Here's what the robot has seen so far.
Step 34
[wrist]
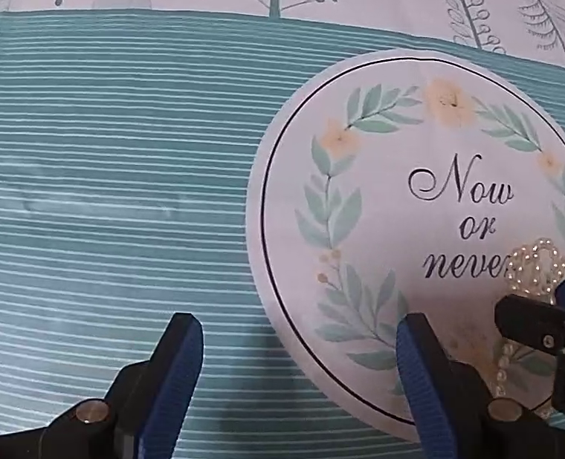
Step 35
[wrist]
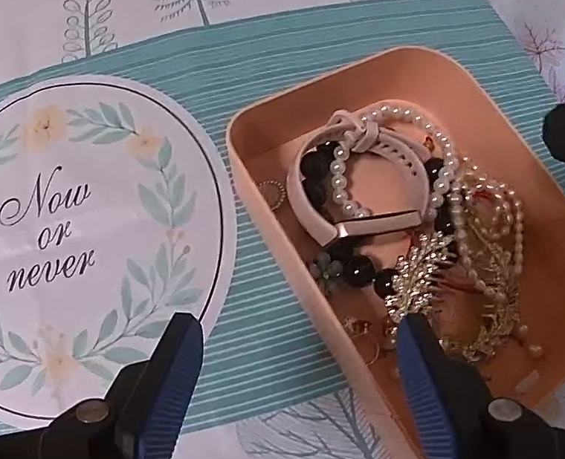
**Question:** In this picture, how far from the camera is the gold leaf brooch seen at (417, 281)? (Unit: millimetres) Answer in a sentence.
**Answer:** The camera is 194 mm from the gold leaf brooch seen at (417, 281).

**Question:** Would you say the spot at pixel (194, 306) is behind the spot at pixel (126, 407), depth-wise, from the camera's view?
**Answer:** yes

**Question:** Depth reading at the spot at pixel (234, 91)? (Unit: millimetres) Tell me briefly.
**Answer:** 256 mm, roughly.

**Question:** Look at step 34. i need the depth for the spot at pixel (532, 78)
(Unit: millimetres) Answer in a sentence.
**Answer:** The spot at pixel (532, 78) sits about 248 mm away.

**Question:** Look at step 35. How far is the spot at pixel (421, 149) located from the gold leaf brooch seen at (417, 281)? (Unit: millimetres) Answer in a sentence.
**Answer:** They're about 64 mm apart.

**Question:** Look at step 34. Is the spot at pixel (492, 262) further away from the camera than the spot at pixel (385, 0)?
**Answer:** no

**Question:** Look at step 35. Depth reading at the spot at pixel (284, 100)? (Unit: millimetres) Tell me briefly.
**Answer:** Roughly 206 mm from the viewpoint.

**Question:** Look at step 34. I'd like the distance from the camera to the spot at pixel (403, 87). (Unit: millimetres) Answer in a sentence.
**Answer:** The spot at pixel (403, 87) sits about 227 mm away.

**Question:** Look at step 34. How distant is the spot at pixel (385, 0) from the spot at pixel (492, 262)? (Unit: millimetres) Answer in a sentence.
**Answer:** I'd say 169 mm.

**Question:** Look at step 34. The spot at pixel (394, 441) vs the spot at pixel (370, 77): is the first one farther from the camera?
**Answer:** no

